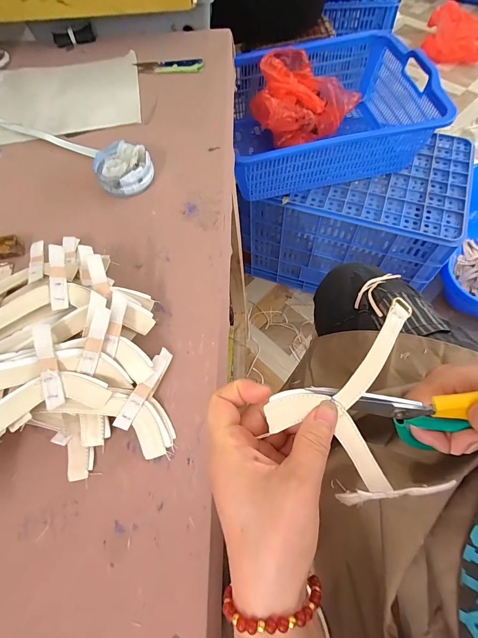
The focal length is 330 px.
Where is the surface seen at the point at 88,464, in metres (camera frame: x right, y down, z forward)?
(-0.129, 0.124, 0.279)

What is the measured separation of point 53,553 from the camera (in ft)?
0.837

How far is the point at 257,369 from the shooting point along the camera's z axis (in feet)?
3.375

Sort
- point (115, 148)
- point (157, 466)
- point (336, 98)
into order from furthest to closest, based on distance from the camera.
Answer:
point (336, 98) → point (115, 148) → point (157, 466)

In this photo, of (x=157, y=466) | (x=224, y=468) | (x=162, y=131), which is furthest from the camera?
(x=162, y=131)

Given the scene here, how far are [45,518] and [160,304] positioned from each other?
8.22 inches

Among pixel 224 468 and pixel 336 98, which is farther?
pixel 336 98

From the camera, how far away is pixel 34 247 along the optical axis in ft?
1.163

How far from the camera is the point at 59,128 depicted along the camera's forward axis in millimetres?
480

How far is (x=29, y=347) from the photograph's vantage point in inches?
10.51

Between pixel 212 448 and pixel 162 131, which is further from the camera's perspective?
pixel 162 131

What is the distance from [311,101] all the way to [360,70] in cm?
23.4

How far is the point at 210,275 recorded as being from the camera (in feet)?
1.201

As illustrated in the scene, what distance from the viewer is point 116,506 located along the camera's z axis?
0.878ft

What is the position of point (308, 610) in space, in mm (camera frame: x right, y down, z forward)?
(37, 153, 171)

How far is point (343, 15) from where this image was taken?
135.0 centimetres

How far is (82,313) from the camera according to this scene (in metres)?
0.289

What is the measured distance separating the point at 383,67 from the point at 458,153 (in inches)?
12.25

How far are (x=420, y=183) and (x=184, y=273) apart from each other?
2.596ft

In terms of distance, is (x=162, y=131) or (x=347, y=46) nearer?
(x=162, y=131)

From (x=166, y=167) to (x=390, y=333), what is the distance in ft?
1.218

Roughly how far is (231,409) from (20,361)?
0.569 feet

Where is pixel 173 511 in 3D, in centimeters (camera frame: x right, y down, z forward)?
(-5.3, 15.7, 26.5)
